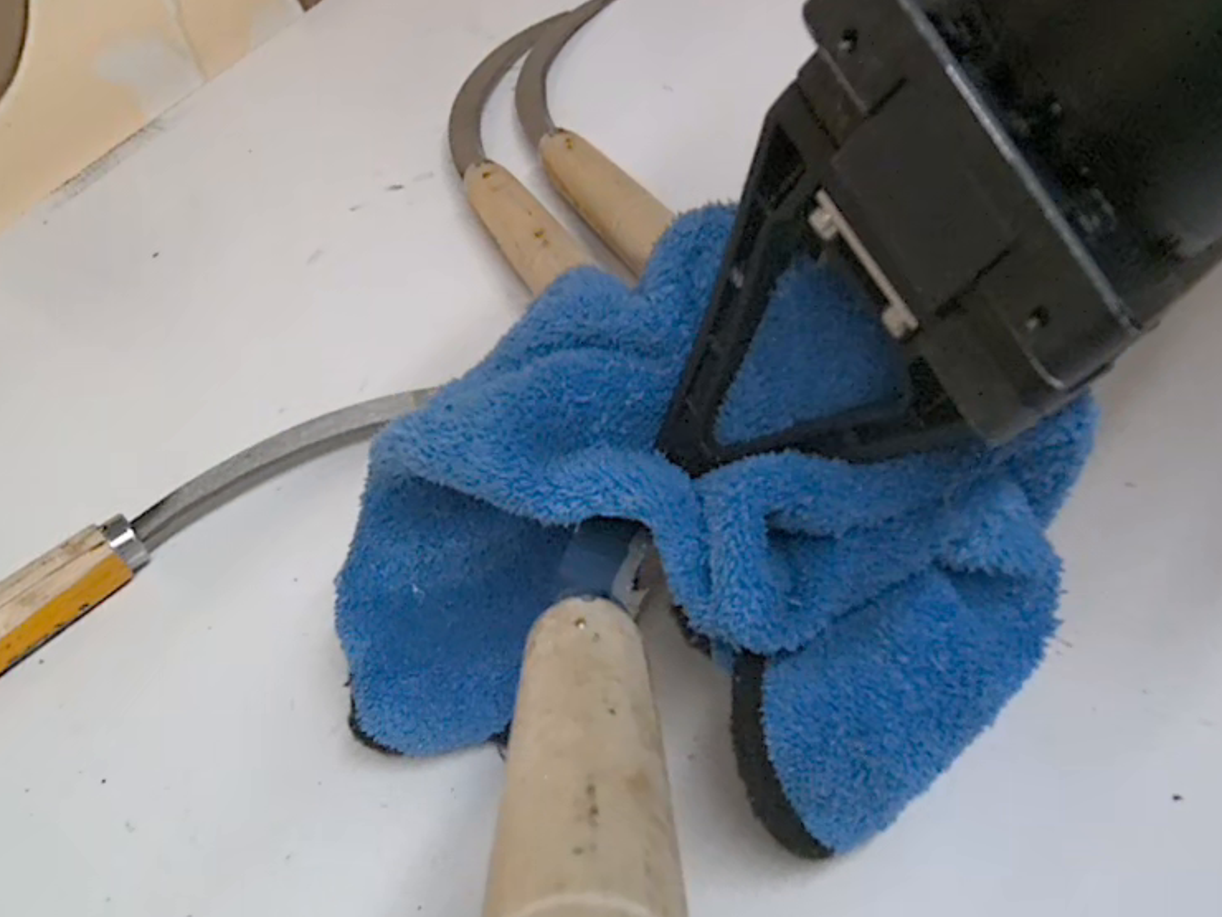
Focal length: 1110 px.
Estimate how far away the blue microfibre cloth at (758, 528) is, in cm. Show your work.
True size ~ 15.4 cm
Edges: (382, 435), (1055, 602)
Size in pixels = sqrt((1055 - 382)**2 + (602 - 435)**2) = 693 px
Distance from the camera = focal length * true size / size in pixels = 1110 * 15.4 / 693 = 24.7 cm
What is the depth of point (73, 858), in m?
0.303
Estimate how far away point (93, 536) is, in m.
0.364
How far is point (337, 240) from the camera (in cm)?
48.1
